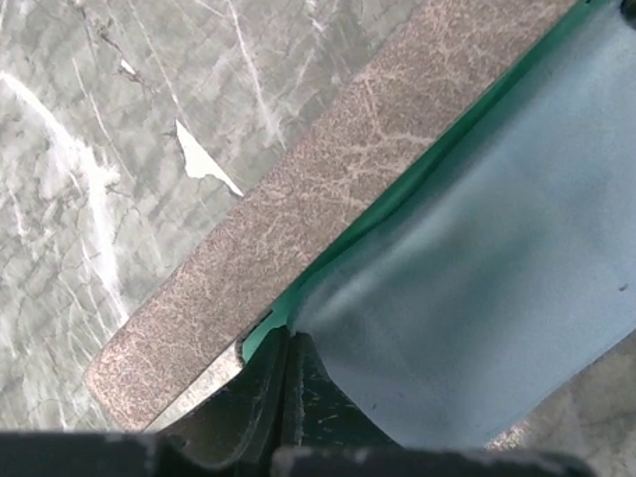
### Give me the range from the camera to the surface at x=327, y=389. Tell me briefly.
Roughly 9.8cm from the viewpoint.

### Camera distance of the surface at x=244, y=34? Tell me briefly.
18.3cm.

### Which has the lower depth value, the surface at x=268, y=307 or the surface at x=38, y=236? Answer in a sentence.
The surface at x=268, y=307 is closer to the camera.

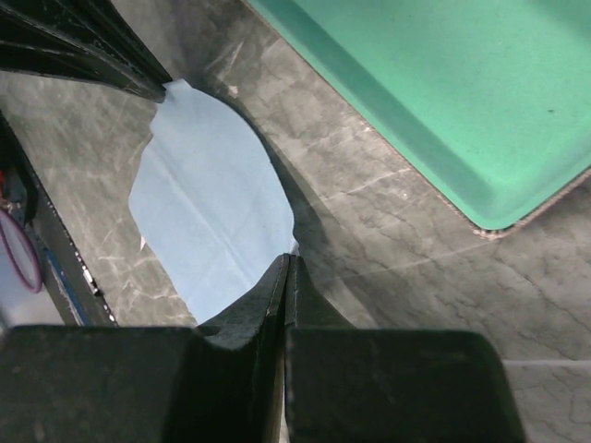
### Give me the range from the camera to the surface at x=67, y=58. Tell me briefly.
Roughly 15.9cm from the viewpoint.

### Camera distance of the surface at x=168, y=323? Tell me briefly.
26.6cm.

### Which has the lower depth value, the surface at x=44, y=63 or the surface at x=366, y=139? Answer in a sentence.
The surface at x=366, y=139 is closer to the camera.

